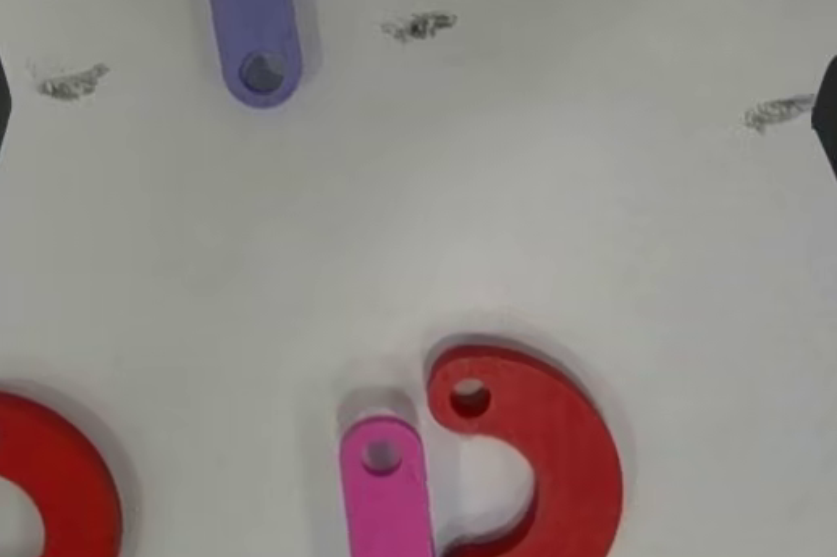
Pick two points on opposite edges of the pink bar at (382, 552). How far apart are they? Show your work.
Real size: about 2.0 cm
Opposite edges: (351, 556), (433, 546)
Size in the image = sqrt((433 - 351)^2 + (556 - 546)^2) = 83 px
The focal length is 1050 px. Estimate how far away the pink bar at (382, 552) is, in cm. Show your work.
Depth = focal length * real size / size in the image = 1050 * 2.0 / 83 = 25.3 cm
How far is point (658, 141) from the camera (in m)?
0.242
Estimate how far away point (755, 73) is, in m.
0.240
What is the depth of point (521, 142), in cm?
24.3
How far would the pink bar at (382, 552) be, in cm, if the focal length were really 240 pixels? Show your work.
Depth = focal length * real size / size in the image = 240 * 2.0 / 83 = 5.8 cm
